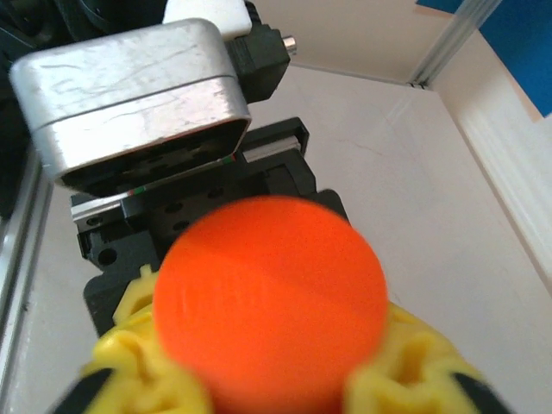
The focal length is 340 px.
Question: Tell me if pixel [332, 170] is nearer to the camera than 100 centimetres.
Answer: Yep

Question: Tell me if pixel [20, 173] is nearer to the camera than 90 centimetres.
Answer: Yep

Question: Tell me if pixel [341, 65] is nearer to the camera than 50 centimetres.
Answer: Nope

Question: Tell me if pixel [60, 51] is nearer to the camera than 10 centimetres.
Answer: Yep

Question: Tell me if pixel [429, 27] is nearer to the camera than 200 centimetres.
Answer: Yep

